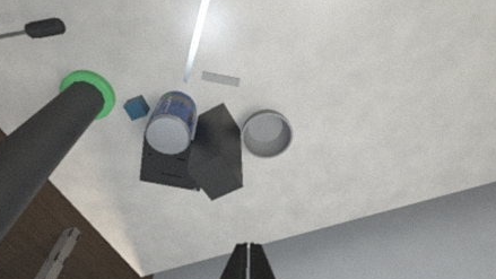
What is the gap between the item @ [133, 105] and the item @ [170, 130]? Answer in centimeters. 1.5 centimetres
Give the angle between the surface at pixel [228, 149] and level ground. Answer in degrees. 90 degrees
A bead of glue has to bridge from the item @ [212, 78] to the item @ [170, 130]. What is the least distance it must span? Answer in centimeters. 4.0 centimetres
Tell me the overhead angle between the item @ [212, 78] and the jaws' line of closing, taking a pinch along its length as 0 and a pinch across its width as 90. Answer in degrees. 11 degrees
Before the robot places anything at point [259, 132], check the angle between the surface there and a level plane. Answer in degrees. 1 degree
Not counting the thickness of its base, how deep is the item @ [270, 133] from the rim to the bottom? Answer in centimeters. 4.1 centimetres
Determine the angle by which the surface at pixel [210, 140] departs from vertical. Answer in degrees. 0 degrees
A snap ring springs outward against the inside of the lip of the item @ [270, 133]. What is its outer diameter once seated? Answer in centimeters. 9.3 centimetres
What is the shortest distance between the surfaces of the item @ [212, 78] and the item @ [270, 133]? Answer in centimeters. 5.6 centimetres
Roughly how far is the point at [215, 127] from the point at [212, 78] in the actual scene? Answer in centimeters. 10.2 centimetres
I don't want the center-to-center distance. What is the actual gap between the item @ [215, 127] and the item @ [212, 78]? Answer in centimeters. 3.6 centimetres
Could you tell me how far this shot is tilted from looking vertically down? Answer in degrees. 30 degrees
